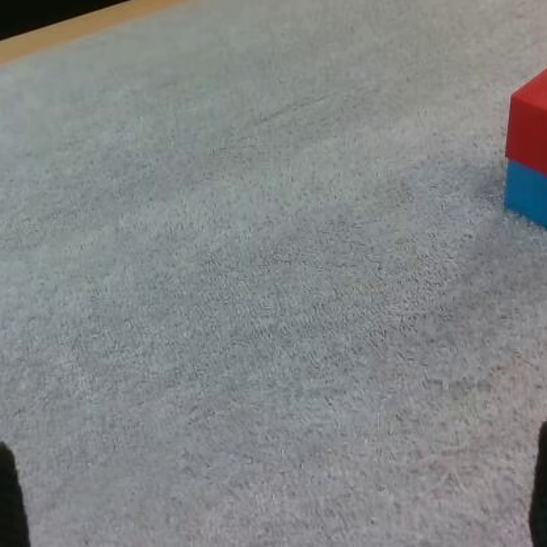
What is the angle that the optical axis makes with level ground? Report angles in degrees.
45
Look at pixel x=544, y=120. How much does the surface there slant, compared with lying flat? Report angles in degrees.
90
